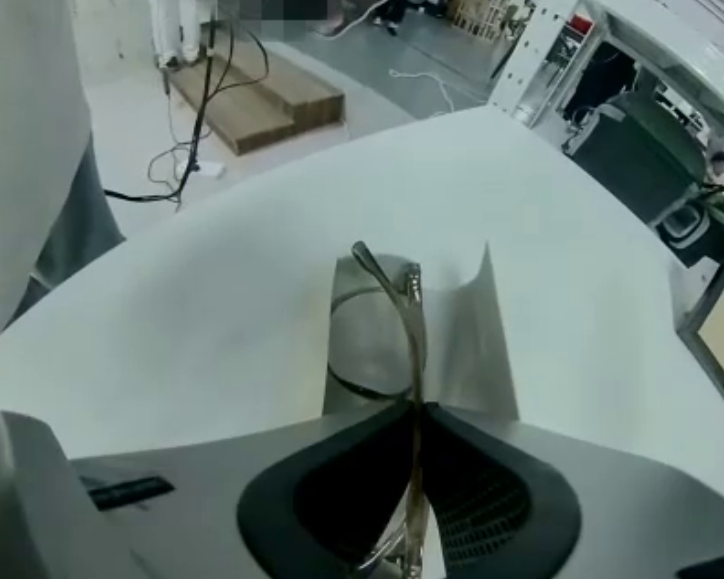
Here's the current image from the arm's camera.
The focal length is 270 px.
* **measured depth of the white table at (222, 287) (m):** 0.159
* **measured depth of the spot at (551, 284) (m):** 0.191
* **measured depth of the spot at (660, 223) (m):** 0.427
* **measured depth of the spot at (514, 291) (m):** 0.183
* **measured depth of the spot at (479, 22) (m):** 2.721
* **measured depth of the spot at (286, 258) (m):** 0.173
